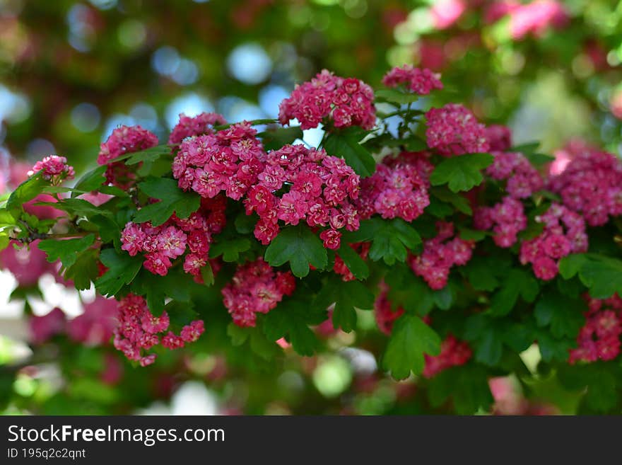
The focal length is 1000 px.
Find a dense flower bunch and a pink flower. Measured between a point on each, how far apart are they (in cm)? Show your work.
Dense flower bunch: pixel (304, 194), depth: about 45.7 cm
Pink flower: pixel (330, 102), depth: about 49.4 cm
Offset across the image: about 4.8 cm
Depth offset = 49.4 - 45.7 = 3.7 cm
Total distance = sqrt(offset across the image^2 + depth offset^2) = sqrt(4.8^2 + 3.7^2) = 6.1 cm
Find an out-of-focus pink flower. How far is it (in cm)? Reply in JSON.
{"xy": [95, 322], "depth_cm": 71.9}
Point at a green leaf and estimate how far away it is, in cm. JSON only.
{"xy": [386, 238], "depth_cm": 48.3}
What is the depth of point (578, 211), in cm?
54.8
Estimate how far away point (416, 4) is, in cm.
96.1
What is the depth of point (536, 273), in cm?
52.4
